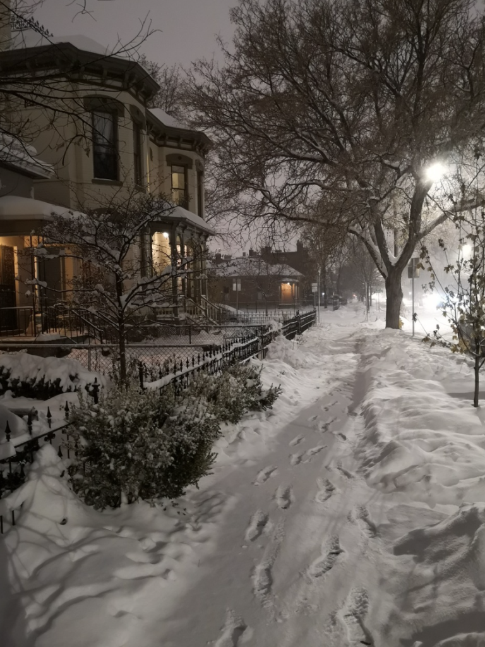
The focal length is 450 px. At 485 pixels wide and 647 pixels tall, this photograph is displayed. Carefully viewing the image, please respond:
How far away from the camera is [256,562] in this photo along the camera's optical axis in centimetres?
358

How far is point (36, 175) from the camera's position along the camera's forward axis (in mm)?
14727

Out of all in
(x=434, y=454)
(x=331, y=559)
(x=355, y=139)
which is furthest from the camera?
(x=355, y=139)

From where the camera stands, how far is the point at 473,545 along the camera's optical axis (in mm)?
3098

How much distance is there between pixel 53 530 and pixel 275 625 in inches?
73.6

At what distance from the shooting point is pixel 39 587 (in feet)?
9.75

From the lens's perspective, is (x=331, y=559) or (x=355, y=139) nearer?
(x=331, y=559)

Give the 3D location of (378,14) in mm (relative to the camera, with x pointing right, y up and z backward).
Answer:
(4839, 10970, -15969)

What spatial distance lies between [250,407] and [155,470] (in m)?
3.46

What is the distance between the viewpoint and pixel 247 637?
2.81 metres

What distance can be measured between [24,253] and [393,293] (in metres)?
15.5

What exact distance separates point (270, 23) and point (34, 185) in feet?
33.7

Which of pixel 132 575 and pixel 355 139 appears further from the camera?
pixel 355 139

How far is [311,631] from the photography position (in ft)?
9.29

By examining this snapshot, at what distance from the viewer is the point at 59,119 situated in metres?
15.3

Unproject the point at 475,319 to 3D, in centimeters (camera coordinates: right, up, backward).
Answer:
(344, 6, -663)

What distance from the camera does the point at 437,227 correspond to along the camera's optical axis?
2258 cm

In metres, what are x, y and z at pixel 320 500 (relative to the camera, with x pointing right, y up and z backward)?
(0.80, -1.81, -4.58)

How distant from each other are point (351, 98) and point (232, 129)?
4505 mm

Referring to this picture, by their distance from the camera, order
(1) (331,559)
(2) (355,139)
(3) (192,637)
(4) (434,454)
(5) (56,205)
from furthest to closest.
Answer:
1. (2) (355,139)
2. (5) (56,205)
3. (4) (434,454)
4. (1) (331,559)
5. (3) (192,637)

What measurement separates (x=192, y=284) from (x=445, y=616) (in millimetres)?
20286

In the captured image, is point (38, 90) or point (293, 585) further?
point (38, 90)

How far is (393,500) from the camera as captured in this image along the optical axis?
174 inches
